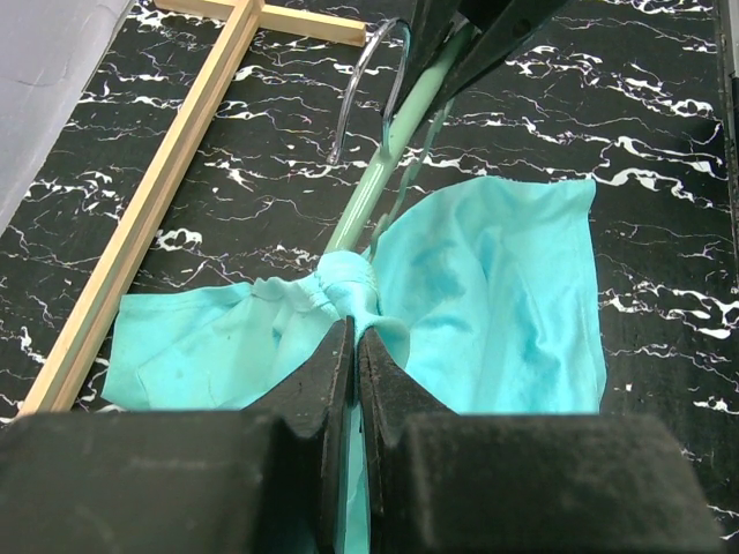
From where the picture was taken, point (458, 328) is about 354mm away.
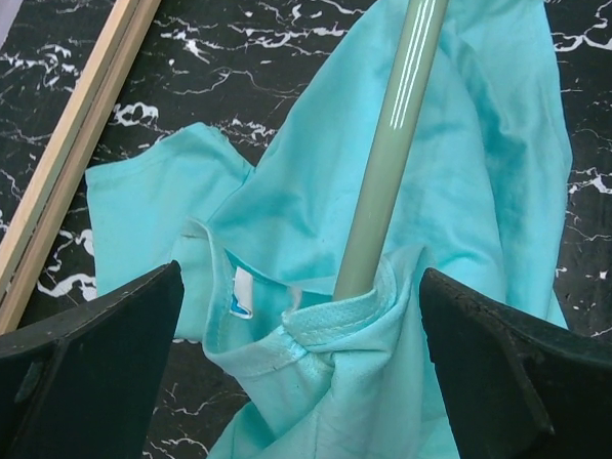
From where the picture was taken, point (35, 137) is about 389mm away.
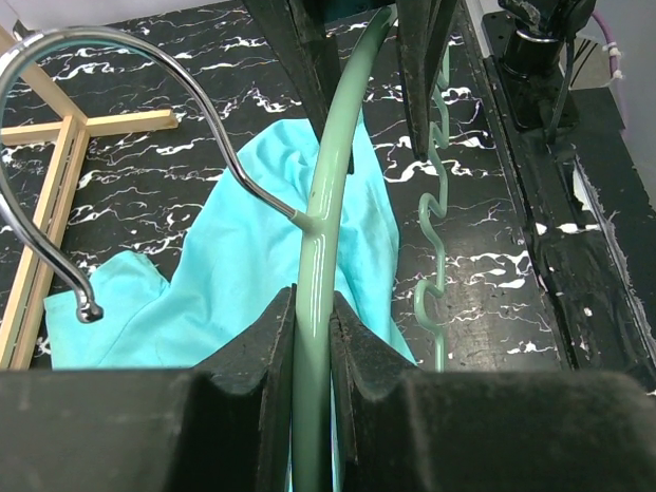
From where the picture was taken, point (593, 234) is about 431mm away.
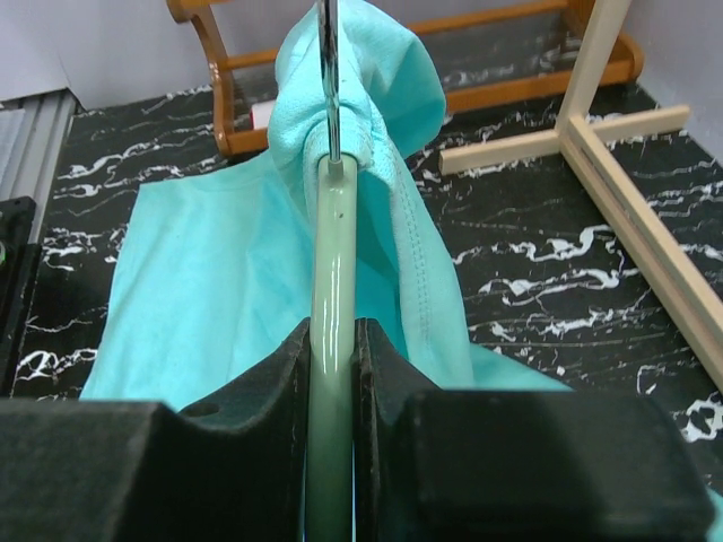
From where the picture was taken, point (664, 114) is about 463mm away.
